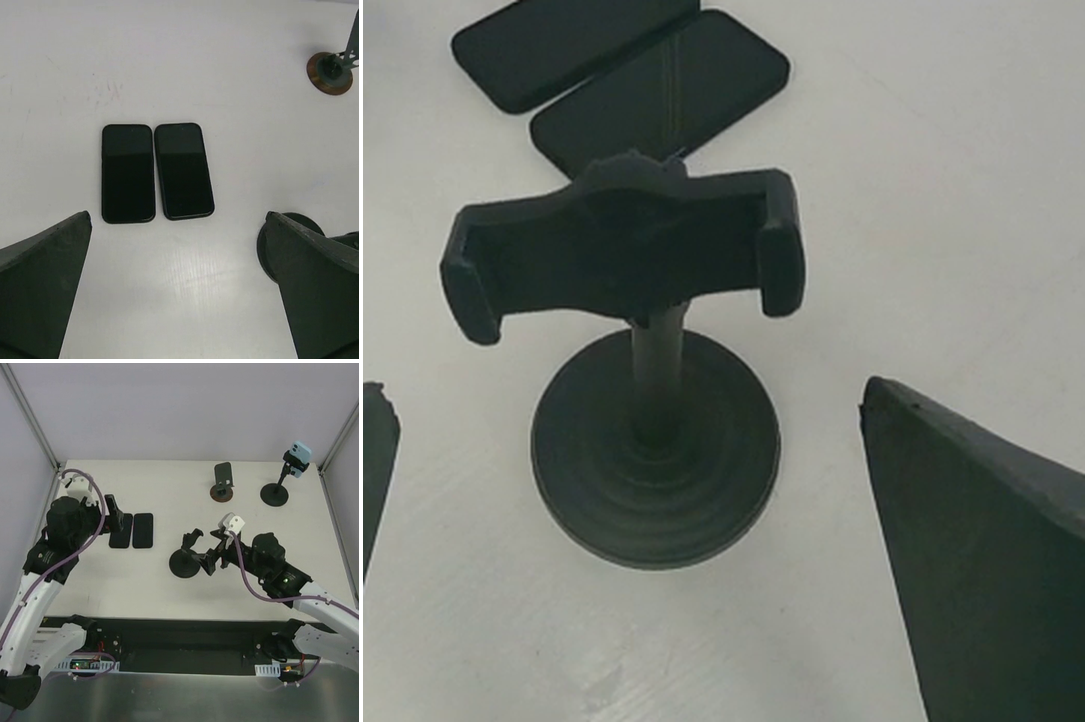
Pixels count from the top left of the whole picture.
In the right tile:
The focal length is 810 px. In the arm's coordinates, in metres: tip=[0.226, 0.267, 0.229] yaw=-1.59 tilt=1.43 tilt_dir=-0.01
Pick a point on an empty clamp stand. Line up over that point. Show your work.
Empty clamp stand: pixel (655, 452)
Where the gripper would land: (641, 621)
Gap right in the image: about 0.006 m
Gap up in the image: about 0.067 m
Image right, in the arm's axes = (cos(yaw), sin(yaw)) = (cos(-1.59), sin(-1.59)) = (-0.019, -1.000)
Image up, in the arm's axes = (-sin(yaw), cos(yaw)) = (1.000, -0.019)
Move = gap right * image right + gap up * image up = 0.006 * (-0.019, -1.000) + 0.067 * (1.000, -0.019) = (0.067, -0.007) m
Target = tip + move = (0.226, 0.267) + (0.067, -0.007) = (0.293, 0.260) m
Length of the move = sqrt(0.067^2 + (-0.007)^2) = 0.067 m
Already lined up (within 0.02 m)? 0.067 >= 0.02, so no
